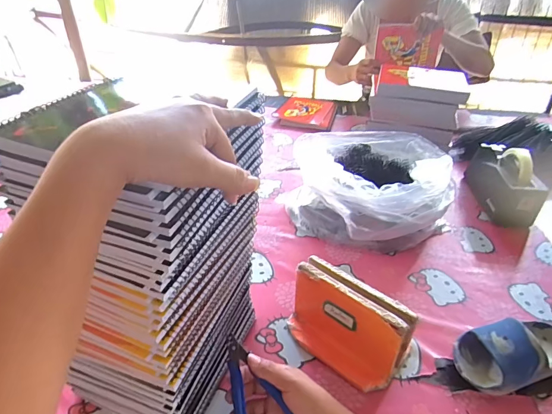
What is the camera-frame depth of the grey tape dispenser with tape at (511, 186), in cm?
81.0
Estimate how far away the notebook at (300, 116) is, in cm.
121.7
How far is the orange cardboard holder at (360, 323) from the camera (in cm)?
49.9
